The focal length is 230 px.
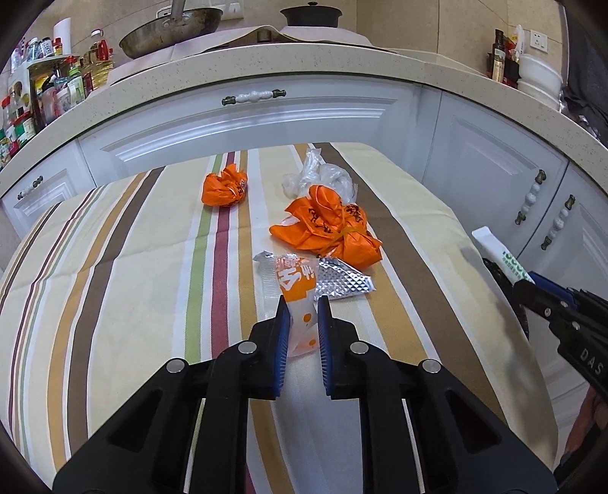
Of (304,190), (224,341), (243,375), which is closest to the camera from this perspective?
(243,375)

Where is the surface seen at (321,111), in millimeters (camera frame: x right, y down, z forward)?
(35, -281, 435)

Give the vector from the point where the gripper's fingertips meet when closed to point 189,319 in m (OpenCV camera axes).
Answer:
(-0.081, 0.017, 0.014)

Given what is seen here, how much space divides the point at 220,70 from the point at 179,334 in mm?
401

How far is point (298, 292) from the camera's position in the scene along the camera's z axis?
0.353 ft

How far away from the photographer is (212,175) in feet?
0.69

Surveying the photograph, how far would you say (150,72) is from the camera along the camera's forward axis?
25.0 cm

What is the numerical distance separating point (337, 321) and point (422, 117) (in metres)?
0.61

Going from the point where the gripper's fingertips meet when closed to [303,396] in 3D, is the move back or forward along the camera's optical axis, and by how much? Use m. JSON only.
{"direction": "back", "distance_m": 0.020}

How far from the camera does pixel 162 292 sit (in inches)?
6.27

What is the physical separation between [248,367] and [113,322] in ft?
0.49

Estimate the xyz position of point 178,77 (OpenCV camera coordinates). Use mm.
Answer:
(-217, -288, 280)

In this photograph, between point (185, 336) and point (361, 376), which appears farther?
point (185, 336)

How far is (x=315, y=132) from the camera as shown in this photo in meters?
0.46

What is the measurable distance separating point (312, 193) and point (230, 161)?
210 mm

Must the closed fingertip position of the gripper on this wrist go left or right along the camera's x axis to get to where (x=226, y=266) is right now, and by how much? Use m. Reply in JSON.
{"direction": "left", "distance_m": 0.062}

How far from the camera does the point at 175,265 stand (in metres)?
0.18

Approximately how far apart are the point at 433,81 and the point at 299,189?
467mm

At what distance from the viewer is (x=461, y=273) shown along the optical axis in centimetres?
16.8

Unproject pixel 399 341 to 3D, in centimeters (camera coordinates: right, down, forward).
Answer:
(6.0, 6.1, 13.2)

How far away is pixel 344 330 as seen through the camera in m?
0.09

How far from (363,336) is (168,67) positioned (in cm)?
46.4

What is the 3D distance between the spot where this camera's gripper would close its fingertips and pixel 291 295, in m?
0.03

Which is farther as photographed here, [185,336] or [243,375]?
[185,336]

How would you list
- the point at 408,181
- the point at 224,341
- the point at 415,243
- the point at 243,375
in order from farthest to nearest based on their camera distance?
the point at 408,181, the point at 415,243, the point at 224,341, the point at 243,375

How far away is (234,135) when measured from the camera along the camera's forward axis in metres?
0.41

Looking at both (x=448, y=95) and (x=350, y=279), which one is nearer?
(x=350, y=279)
